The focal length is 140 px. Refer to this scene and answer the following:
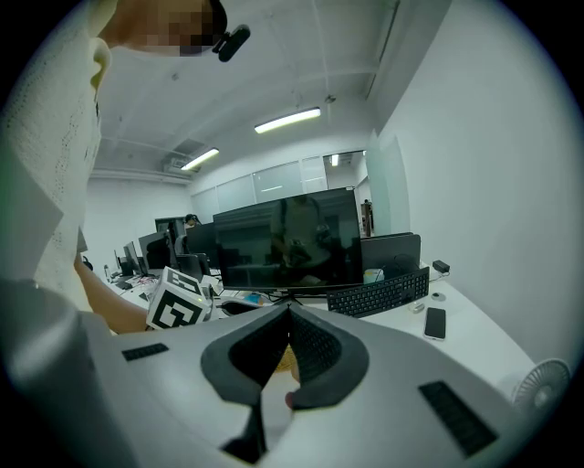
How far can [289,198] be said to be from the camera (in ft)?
1.651

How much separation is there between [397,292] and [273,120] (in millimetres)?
2745

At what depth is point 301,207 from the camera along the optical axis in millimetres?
493

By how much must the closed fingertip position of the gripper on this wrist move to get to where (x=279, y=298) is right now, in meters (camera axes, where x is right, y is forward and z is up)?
(-0.051, 0.521, -0.247)

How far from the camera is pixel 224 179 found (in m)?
3.198

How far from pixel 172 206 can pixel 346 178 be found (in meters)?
4.765

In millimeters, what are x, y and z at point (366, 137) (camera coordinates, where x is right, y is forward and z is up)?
(1556, 2309, 2052)

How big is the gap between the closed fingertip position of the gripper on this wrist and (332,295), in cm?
38.0

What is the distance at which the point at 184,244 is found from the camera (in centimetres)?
211.9

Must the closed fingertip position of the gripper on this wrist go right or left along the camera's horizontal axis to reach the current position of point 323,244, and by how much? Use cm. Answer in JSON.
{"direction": "right", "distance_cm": 11.9}

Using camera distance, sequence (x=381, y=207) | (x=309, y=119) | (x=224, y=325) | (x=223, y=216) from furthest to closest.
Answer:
(x=309, y=119) > (x=381, y=207) > (x=223, y=216) > (x=224, y=325)

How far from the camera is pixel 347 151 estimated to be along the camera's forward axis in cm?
248.1

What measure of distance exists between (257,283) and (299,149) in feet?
9.803

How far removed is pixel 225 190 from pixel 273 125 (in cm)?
198.6

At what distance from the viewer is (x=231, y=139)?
9.544 feet

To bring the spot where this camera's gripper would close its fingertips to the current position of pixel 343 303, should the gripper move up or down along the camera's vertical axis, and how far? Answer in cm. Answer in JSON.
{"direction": "down", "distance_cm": 17.9}

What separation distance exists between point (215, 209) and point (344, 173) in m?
3.405

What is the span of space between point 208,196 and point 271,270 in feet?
12.547

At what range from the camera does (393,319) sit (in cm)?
36.8

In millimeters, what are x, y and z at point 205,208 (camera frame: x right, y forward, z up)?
(-2426, 3483, 763)

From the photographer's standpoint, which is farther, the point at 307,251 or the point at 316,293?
the point at 316,293

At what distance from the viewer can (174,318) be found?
0.392ft

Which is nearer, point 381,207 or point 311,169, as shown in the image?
point 381,207

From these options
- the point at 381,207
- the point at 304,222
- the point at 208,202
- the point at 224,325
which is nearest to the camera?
the point at 224,325

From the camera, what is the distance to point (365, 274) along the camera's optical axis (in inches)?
19.26

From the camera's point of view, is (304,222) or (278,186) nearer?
(304,222)

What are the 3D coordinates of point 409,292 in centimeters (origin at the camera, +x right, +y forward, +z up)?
(45.3, 41.4, -22.0)
